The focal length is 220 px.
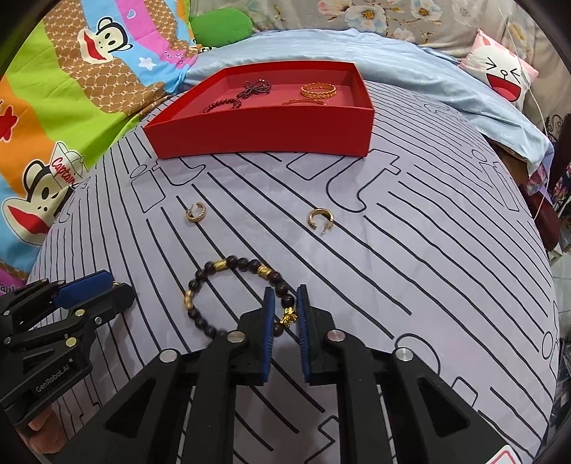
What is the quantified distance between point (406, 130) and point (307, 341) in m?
0.263

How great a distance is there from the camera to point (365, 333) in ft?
0.362

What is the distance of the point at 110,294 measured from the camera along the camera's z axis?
10.7 centimetres

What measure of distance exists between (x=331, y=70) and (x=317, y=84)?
0.041 meters

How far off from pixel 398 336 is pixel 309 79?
398 mm

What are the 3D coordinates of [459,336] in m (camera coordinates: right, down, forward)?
(0.108, 0.060, 0.097)

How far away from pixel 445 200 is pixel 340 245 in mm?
111

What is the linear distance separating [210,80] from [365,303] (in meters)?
0.389

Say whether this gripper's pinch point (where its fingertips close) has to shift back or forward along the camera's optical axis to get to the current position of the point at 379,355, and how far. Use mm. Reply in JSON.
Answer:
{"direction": "back", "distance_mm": 59}

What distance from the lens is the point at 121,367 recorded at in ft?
0.337

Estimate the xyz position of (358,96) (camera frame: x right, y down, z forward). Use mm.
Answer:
(91, -184, 228)

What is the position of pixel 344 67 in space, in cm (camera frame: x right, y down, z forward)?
(9.9, -29.3, 28.2)

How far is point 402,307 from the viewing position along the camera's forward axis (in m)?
0.115

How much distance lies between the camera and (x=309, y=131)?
6.88 inches

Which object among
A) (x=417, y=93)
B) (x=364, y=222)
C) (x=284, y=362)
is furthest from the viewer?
(x=417, y=93)

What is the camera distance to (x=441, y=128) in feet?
0.741

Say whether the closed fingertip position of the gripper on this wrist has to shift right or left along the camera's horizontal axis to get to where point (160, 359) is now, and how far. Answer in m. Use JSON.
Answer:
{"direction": "left", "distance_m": 0.046}

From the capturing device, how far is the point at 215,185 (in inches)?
7.37

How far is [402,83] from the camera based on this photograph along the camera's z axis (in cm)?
36.4

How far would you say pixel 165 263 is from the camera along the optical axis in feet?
0.487

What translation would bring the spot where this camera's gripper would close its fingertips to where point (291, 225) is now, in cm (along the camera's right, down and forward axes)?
(0.2, -4.7, 2.7)

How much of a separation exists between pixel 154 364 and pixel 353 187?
0.173 metres

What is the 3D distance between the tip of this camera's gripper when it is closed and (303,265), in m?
0.024

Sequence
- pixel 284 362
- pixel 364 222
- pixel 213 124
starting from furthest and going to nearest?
1. pixel 213 124
2. pixel 364 222
3. pixel 284 362

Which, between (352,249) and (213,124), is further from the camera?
(213,124)

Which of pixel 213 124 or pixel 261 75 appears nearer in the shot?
pixel 213 124

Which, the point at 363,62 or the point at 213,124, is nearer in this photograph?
the point at 213,124
